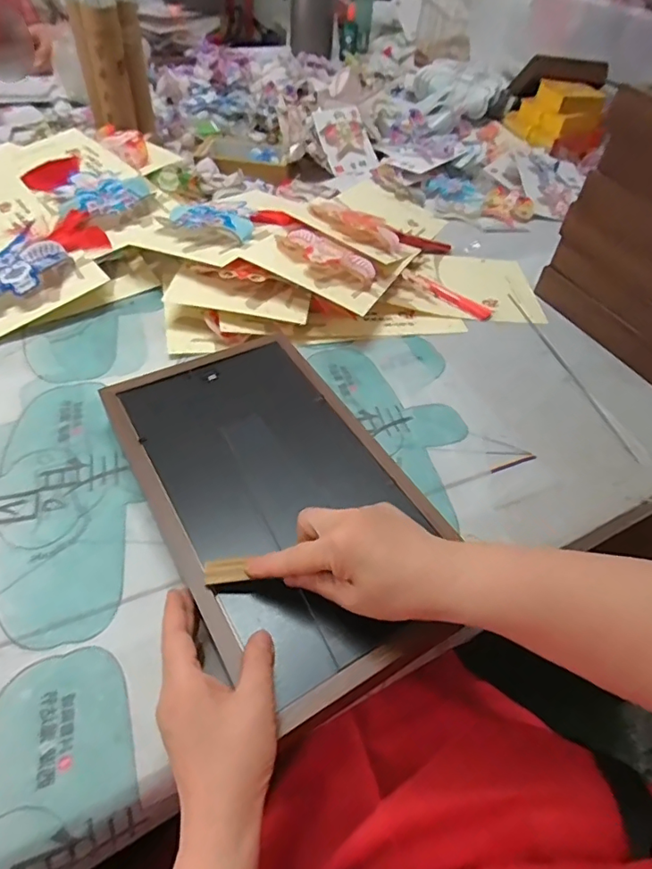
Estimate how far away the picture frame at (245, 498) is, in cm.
43.3
